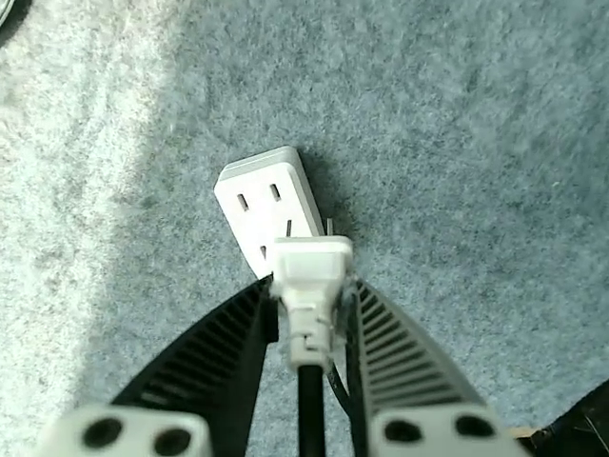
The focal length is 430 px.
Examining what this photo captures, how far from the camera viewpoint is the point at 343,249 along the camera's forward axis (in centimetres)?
12.3

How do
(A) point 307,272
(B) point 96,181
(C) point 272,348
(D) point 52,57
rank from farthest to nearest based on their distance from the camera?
(C) point 272,348 → (B) point 96,181 → (D) point 52,57 → (A) point 307,272

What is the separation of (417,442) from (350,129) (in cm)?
11.1

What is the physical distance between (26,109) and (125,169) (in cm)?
3.8

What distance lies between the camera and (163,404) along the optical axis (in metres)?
0.08

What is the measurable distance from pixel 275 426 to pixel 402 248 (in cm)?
12.9

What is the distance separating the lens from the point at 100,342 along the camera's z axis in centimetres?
20.7

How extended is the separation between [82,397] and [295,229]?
161 millimetres

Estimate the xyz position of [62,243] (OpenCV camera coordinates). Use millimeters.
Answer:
(-101, 6, 180)

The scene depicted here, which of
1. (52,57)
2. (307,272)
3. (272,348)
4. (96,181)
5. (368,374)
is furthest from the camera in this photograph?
(272,348)

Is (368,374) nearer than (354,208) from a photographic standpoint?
Yes

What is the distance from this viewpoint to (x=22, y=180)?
166mm

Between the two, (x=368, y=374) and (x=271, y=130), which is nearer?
(x=368, y=374)

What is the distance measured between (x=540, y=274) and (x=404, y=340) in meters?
0.12

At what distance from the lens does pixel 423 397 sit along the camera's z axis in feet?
0.27

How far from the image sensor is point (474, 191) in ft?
0.56

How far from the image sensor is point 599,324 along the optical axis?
0.20 m

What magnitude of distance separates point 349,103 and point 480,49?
0.05 m

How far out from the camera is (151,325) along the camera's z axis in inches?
7.97

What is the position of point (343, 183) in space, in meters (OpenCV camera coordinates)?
(0.015, -0.018, 0.167)

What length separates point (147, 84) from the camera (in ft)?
0.49

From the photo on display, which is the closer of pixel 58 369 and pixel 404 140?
pixel 404 140

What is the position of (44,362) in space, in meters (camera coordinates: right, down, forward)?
(-0.130, 0.066, 0.214)
